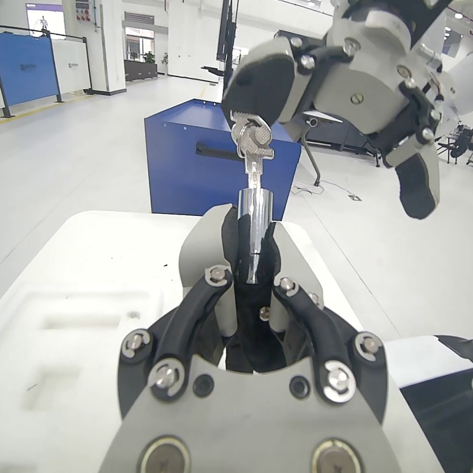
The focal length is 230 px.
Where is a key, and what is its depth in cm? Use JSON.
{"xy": [252, 135], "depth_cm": 12.9}
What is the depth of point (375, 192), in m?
2.833
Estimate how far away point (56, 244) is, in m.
0.443
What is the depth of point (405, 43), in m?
0.144
